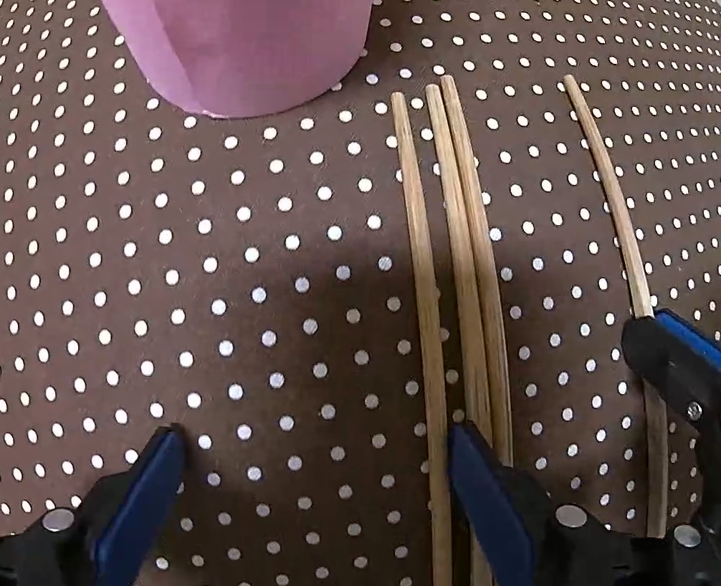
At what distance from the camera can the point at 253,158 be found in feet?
0.340

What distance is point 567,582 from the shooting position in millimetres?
54

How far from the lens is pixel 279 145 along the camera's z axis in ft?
0.343

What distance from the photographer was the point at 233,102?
0.099 metres

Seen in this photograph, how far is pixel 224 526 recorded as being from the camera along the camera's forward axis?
9.0cm

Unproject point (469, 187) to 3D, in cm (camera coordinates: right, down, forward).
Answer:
(2.8, -2.7, 10.7)

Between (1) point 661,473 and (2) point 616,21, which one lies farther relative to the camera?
(2) point 616,21

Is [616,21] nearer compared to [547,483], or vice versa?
[547,483]

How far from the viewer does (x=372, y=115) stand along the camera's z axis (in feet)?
0.356

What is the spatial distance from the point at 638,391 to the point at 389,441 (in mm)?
75

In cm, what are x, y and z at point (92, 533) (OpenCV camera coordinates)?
(-4.7, 4.3, 6.0)

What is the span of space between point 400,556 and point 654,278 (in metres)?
0.106

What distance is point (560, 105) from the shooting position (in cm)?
11.6

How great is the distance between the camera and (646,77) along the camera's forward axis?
12.5 centimetres

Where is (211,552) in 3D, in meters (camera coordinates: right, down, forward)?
(-0.035, 0.063, 0.089)

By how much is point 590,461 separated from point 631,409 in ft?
0.063

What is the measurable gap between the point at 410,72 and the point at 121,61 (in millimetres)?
84

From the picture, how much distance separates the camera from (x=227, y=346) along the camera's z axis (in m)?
0.097

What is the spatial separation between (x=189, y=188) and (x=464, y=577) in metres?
0.121

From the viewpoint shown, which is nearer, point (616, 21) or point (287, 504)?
point (287, 504)

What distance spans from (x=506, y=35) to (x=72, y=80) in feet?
0.443
